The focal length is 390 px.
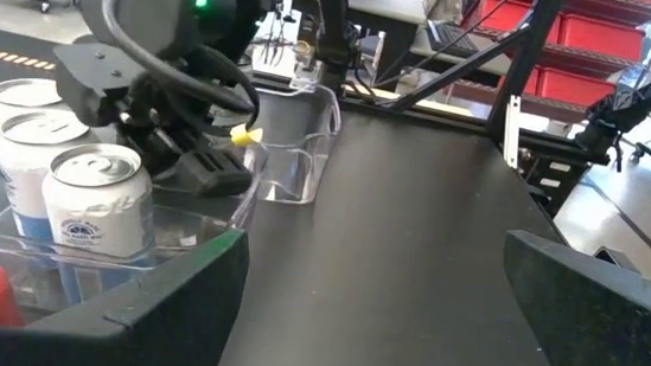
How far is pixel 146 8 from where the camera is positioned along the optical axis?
0.665 feet

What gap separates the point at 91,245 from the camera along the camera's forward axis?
26.4cm

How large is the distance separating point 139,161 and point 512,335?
365 mm

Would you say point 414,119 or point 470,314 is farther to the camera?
point 414,119

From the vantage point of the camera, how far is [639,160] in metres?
3.425

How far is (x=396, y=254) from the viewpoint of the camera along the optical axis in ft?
1.434

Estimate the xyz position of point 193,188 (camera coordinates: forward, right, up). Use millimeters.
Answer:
(272, -91, -4)

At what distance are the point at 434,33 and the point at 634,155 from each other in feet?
10.671

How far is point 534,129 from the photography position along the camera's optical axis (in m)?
0.864

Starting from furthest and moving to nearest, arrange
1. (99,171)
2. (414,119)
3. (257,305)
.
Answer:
(414,119) > (257,305) > (99,171)

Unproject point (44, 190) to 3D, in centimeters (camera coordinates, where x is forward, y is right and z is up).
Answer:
(25.2, -17.8, -0.4)

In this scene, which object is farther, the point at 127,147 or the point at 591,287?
the point at 127,147

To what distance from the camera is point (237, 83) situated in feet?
0.953

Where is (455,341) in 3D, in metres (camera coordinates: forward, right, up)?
(0.349, 0.121, -0.147)

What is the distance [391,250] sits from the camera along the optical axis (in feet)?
1.450

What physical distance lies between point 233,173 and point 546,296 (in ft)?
0.774

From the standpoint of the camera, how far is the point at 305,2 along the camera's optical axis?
110.8 centimetres

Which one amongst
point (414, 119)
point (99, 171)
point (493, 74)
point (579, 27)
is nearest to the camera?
point (99, 171)

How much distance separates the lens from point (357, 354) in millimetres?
323

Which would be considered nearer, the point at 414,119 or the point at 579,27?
the point at 414,119

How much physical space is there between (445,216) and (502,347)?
20.2cm

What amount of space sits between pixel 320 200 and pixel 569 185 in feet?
2.178

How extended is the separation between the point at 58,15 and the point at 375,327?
13.295 feet
